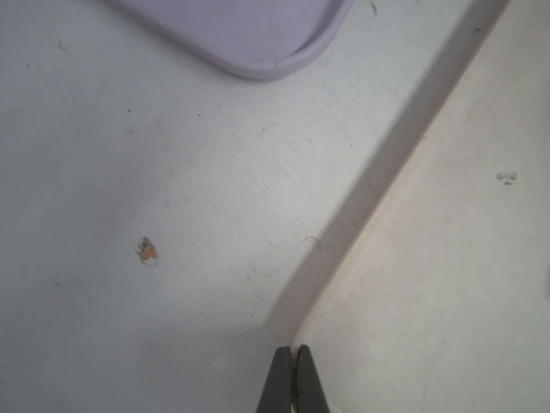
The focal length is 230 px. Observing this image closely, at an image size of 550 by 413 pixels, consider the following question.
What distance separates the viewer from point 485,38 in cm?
10.0

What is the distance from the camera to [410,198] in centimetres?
9.9

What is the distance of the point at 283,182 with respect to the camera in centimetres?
10.0

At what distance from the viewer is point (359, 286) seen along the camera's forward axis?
0.099 m

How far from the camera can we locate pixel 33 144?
100 millimetres

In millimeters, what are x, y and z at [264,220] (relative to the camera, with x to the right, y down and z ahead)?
(-5, 6, 100)

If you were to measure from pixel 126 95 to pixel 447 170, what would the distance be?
14.0 centimetres

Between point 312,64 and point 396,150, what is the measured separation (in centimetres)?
4.9

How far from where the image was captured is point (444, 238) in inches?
3.93

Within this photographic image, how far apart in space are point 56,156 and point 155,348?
0.092 metres

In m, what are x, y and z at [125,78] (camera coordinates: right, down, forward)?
(-0.065, -0.052, 0.100)

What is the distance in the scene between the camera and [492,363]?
0.337 feet

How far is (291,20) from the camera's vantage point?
0.096m

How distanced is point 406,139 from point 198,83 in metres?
0.091
